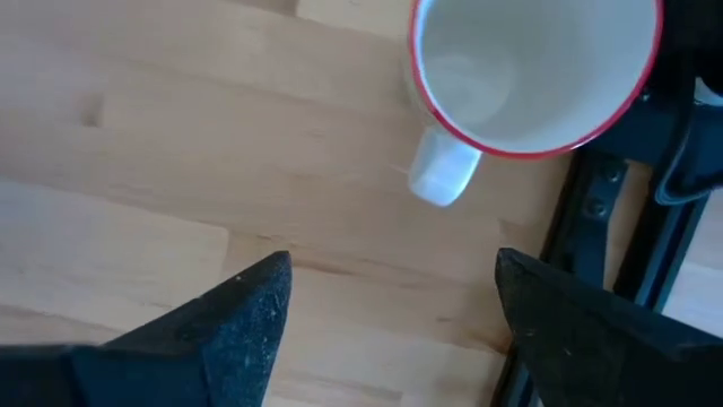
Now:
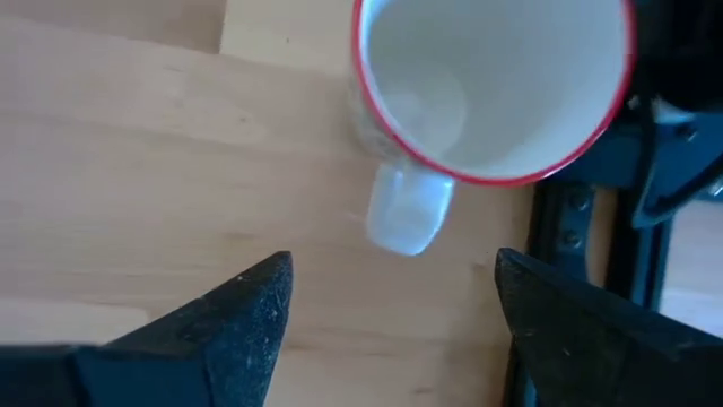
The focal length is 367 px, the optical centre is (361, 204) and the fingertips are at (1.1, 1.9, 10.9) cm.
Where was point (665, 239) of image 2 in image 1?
[695, 216]
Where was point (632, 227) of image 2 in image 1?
[658, 203]
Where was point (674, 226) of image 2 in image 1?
[707, 205]
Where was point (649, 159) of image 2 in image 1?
[678, 141]
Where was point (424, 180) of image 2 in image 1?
[457, 149]
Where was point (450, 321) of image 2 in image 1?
[477, 266]
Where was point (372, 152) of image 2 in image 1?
[420, 117]
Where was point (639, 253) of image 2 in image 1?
[664, 228]
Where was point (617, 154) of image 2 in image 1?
[653, 131]
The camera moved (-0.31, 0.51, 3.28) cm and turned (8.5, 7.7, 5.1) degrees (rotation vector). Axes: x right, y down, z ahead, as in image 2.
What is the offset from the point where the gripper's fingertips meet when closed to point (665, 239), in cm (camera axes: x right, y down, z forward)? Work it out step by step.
Same point in image 1: (695, 216)
Lens distortion: small
With the camera's turn undone = (695, 216) rotated by (-8.5, -7.7, -5.1) degrees = (619, 242)
Disparity in x = 619 - 665 = -46 px
Pixels from centre = 619 - 361 = 258 px
Depth = (focal length * move right - pixels from centre * move ahead) / disparity = (367 * (-0.31) - 258 * 3.28) / (-46) = (-113.77 - 846.24) / (-46) = -960.01 / (-46) = 20.9 cm
Right of the camera ~ 17.6 cm
Down from the camera ~ 2.0 cm
From the fingertips = (right, down, depth) - fingertips = (17.6, 2.0, 20.9) - (1.1, 1.9, 10.9) = (16.5, 0.1, 10.0) cm
Between the fingers? no
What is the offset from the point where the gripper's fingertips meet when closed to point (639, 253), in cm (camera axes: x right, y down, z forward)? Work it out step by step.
Same point in image 1: (664, 228)
Lens distortion: small
With the camera's turn undone = (664, 228) rotated by (-8.5, -7.7, -5.1) degrees = (596, 256)
Disparity in x = 596 - 639 = -43 px
Pixels from centre = 596 - 361 = 235 px
Depth = (focal length * move right - pixels from centre * move ahead) / disparity = (367 * (-0.31) - 235 * 3.28) / (-43) = (-113.77 - 770.8) / (-43) = -884.57 / (-43) = 20.6 cm
Right of the camera ~ 15.9 cm
Down from the camera ~ 2.8 cm
From the fingertips = (right, down, depth) - fingertips = (15.9, 2.8, 20.6) - (1.1, 1.9, 10.9) = (14.8, 0.9, 9.7) cm
Between the fingers? no
